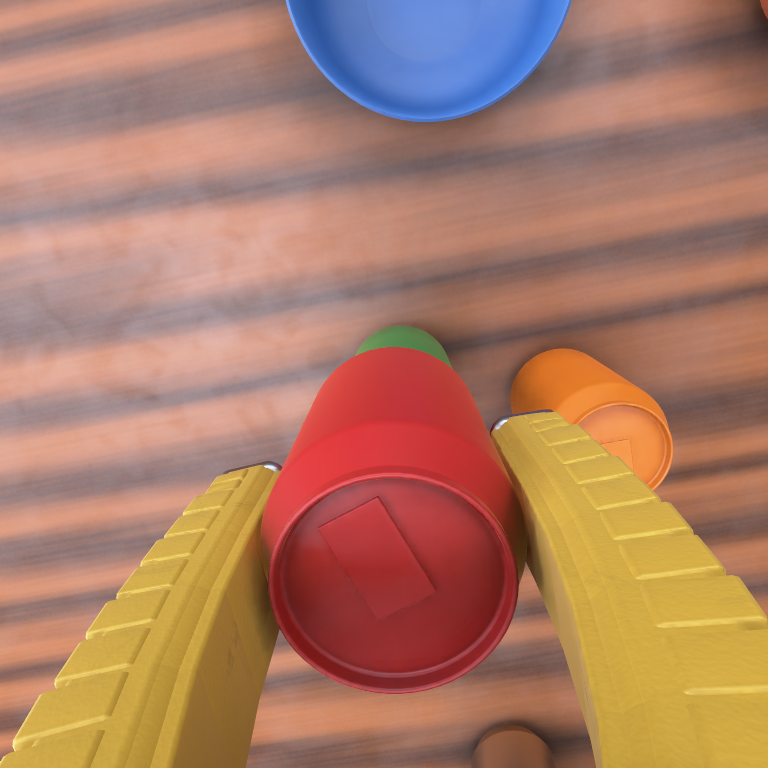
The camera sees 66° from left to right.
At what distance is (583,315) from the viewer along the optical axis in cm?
36.2

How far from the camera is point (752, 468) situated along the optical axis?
0.385 m

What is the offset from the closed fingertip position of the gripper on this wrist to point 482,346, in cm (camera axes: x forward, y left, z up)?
(20.2, -5.8, 5.3)

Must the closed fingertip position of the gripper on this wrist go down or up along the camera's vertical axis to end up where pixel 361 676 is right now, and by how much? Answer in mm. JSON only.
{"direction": "down", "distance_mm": 32}

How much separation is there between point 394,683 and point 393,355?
0.097 m

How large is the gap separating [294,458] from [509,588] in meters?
0.052

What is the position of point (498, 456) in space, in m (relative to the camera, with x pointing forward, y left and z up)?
(0.142, -0.027, -0.017)

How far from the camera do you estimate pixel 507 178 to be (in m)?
0.343

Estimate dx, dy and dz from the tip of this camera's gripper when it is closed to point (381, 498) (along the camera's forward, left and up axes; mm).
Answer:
(-50, 4, 8)

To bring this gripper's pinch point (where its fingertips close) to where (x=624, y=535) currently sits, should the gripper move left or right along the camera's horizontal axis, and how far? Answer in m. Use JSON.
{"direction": "right", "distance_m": 0.036}

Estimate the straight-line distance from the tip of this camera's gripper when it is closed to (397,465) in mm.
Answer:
52

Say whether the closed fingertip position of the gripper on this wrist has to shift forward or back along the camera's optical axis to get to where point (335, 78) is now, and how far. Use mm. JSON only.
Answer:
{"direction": "forward", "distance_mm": 118}

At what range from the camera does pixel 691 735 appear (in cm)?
6.0

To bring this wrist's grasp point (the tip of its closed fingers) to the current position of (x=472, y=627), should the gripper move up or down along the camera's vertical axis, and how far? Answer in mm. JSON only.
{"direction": "down", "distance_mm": 20}

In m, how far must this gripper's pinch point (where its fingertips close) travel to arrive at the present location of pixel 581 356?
0.204

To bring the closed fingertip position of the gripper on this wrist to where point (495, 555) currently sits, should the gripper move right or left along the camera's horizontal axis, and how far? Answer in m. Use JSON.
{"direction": "right", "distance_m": 0.019}

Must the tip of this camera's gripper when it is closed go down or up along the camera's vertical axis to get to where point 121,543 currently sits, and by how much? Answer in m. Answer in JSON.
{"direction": "down", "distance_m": 0.079}

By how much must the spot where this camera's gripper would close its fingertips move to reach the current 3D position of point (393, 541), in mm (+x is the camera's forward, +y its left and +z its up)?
(-49, 1, -1)

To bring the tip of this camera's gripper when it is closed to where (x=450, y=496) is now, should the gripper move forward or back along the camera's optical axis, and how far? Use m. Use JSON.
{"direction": "back", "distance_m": 0.050}

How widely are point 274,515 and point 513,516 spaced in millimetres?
50
